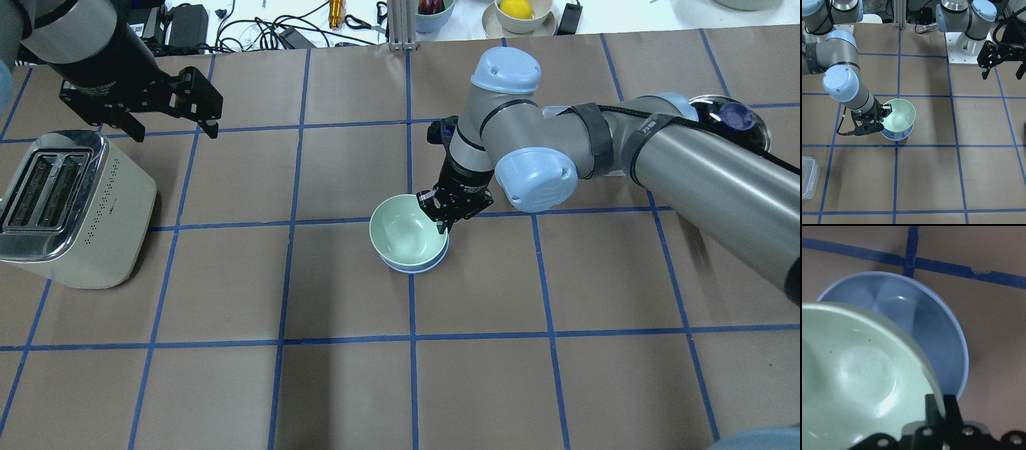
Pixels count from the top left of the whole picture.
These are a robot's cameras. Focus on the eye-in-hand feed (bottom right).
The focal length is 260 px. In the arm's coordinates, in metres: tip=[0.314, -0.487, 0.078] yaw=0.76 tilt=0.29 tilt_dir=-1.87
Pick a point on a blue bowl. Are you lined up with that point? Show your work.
Blue bowl: at (926, 319)
Spot straight below the gripper: (955, 361)
Gap right in the image ~ -0.028 m
Gap up in the image ~ 0.037 m
Image right, in the arm's axes = (cos(yaw), sin(yaw)) = (cos(0.76), sin(0.76)) = (0.725, 0.689)
Image up, in the arm's axes = (-sin(yaw), cos(yaw)) = (-0.689, 0.725)
Move = gap right * image right + gap up * image up = -0.028 * (0.725, 0.689) + 0.037 * (-0.689, 0.725) = (-0.046, 0.008) m
New position = tip + move = (0.314, -0.487) + (-0.046, 0.008) = (0.268, -0.479) m
Distance to move = sqrt((-0.046)**2 + 0.008**2) = 0.047 m
Lined up (within 0.02 m)? 0.047 >= 0.02, so no
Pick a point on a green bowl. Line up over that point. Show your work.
Green bowl: at (838, 379)
Spot straight below the gripper: (955, 361)
Gap right in the image ~ -0.078 m
Gap up in the image ~ 0.007 m, after correcting for the viewing angle (in raw pixels, the point is below the landing spot)
Image right, in the arm's axes = (cos(yaw), sin(yaw)) = (cos(0.76), sin(0.76)) = (0.725, 0.689)
Image up, in the arm's axes = (-sin(yaw), cos(yaw)) = (-0.689, 0.725)
Move = gap right * image right + gap up * image up = -0.078 * (0.725, 0.689) + 0.007 * (-0.689, 0.725) = (-0.061, -0.049) m
New position = tip + move = (0.314, -0.487) + (-0.061, -0.049) = (0.253, -0.536) m
Distance to move = sqrt((-0.061)**2 + (-0.049)**2) = 0.078 m
Lined up before the move (within 0.02 m)? 0.078 >= 0.02, so no
